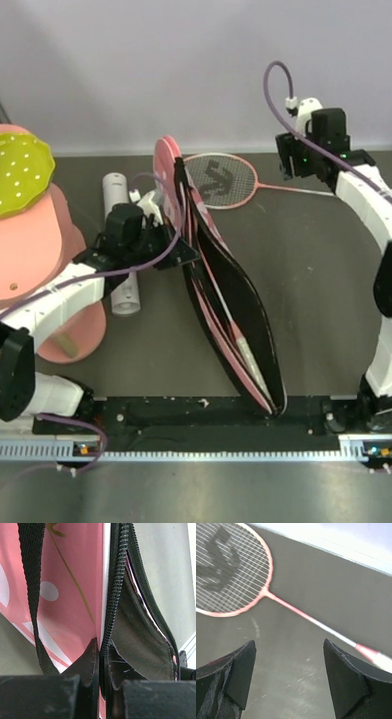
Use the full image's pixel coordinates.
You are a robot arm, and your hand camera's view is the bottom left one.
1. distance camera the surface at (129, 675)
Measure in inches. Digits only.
3.2
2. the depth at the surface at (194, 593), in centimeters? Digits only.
66.8
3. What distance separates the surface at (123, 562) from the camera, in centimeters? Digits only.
9.3
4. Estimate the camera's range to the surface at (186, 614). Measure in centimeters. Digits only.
62.7
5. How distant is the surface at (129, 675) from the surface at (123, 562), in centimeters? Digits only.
5.4
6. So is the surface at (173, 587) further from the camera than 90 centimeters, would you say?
no
